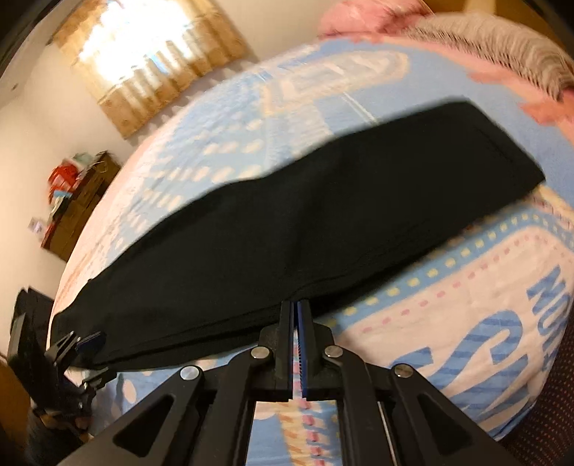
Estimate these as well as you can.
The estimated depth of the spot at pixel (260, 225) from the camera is 17.3 centimeters.
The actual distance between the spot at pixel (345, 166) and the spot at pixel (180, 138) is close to 59.2 centimeters.
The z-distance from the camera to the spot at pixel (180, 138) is 57.7 centimeters.
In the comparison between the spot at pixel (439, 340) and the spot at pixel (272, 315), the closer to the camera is the spot at pixel (439, 340).
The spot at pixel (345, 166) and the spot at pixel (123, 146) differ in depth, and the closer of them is the spot at pixel (345, 166).
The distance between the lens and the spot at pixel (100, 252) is 39.5 centimeters.
